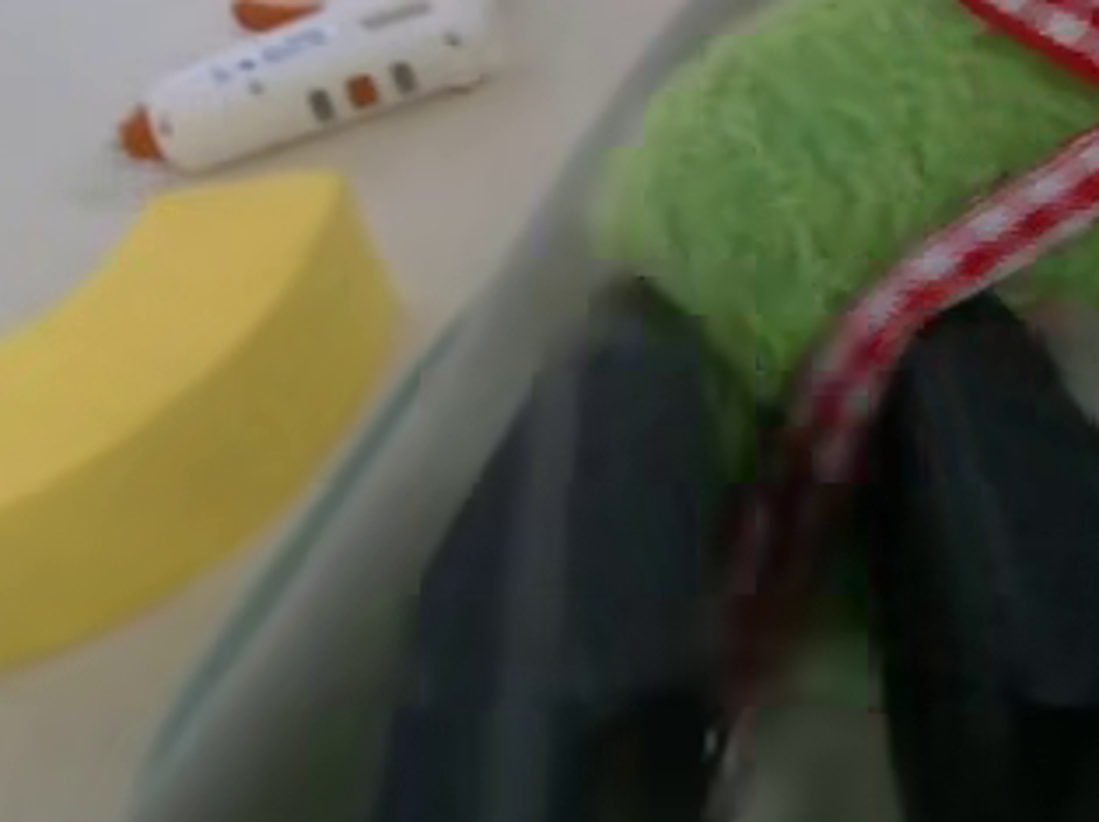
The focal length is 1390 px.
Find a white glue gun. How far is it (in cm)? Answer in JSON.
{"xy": [407, 36], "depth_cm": 40.1}
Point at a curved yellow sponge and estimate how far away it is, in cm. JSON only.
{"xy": [71, 466], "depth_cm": 27.7}
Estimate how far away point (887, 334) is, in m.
0.077
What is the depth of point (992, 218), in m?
0.080
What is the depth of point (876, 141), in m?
0.081
